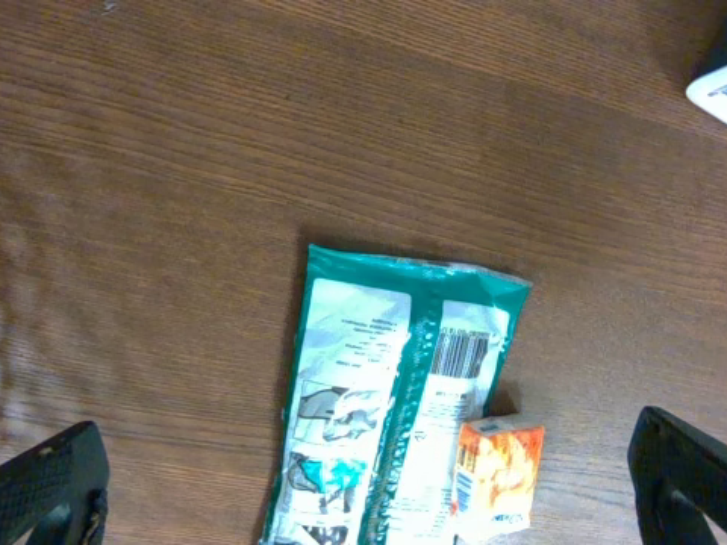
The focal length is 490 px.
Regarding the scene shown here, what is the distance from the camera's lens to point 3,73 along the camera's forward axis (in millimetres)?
262

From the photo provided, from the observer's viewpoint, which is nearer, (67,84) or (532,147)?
(67,84)

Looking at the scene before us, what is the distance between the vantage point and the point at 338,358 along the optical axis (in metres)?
0.294

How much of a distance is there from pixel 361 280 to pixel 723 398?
289mm

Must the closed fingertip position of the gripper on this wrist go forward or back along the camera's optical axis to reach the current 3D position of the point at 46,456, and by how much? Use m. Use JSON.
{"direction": "back", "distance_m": 0.017}

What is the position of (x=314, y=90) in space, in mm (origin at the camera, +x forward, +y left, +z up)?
(286, 29, 106)

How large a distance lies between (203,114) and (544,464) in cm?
32.3

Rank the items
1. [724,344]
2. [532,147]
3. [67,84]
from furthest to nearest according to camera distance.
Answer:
[724,344] > [532,147] > [67,84]

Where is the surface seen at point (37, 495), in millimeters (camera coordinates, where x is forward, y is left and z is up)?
(75, 51, -35)

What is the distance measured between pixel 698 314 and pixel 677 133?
126mm

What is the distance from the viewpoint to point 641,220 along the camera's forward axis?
1.075ft

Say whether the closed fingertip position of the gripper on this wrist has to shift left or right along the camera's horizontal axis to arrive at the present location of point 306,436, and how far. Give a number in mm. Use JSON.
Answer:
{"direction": "left", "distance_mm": 33}

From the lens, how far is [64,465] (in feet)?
0.268

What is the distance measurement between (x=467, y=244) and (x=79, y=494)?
0.861 ft

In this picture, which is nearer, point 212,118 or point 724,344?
point 212,118

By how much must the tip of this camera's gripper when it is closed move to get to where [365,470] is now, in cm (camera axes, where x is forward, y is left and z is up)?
(21.8, -0.3, -9.2)

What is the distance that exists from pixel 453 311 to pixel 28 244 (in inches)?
9.93

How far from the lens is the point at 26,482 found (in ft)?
0.239

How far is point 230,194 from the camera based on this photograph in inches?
11.39

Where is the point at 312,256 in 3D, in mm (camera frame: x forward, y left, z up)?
(290, 30, 9)

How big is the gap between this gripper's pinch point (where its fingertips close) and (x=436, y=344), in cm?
21.4

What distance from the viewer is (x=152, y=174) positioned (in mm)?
281

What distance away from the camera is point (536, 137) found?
30.9 cm

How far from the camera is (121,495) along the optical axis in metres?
0.310

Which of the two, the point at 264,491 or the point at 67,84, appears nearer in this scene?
the point at 67,84

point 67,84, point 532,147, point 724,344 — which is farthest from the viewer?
point 724,344

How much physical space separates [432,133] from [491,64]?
0.055m
